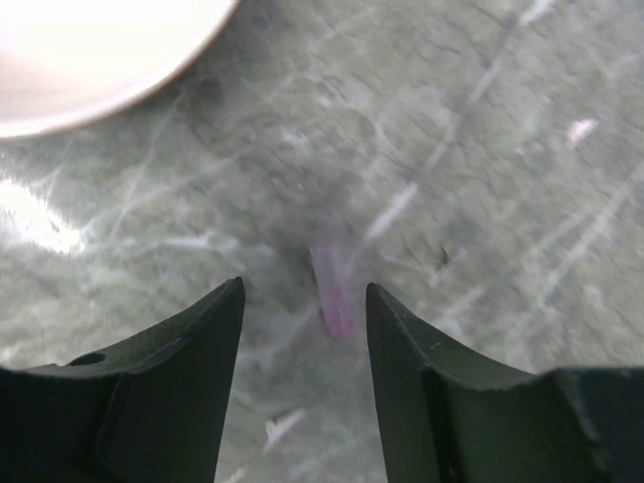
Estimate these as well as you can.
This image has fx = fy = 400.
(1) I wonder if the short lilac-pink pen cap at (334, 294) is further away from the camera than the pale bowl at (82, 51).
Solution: yep
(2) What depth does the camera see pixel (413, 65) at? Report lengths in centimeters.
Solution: 15.4 centimeters
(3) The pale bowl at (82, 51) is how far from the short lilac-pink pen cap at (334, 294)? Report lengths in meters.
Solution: 0.125 meters
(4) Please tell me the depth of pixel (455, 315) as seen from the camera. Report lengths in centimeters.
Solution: 18.9 centimeters
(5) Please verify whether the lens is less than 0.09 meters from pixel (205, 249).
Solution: nope
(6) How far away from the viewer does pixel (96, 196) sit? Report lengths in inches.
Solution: 5.4 inches
